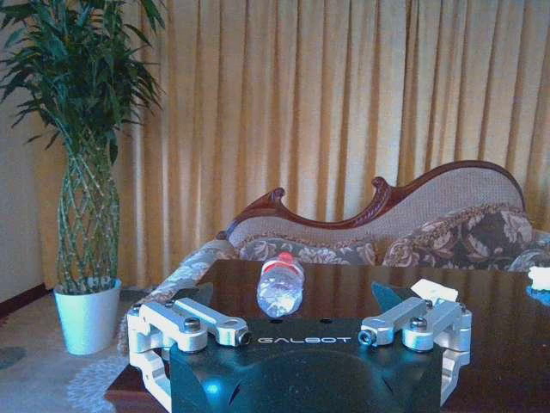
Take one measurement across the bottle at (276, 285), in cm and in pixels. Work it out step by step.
Physical size ≈ 6.6 cm
Endpoints: (258, 283), (303, 288)
Apparent size = √((303 - 258)² + (288 - 283)²) = 45 px
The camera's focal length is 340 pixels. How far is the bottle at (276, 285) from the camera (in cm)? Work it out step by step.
Distance = focal length × physical size / apparent size = 340 × 6.6 / 45 = 49.9 cm
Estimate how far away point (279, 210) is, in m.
1.916
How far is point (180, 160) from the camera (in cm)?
246.1
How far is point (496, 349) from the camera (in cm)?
41.8
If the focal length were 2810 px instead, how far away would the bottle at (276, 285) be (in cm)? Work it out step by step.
Distance = focal length × physical size / apparent size = 2810 × 6.6 / 45 = 412.1 cm
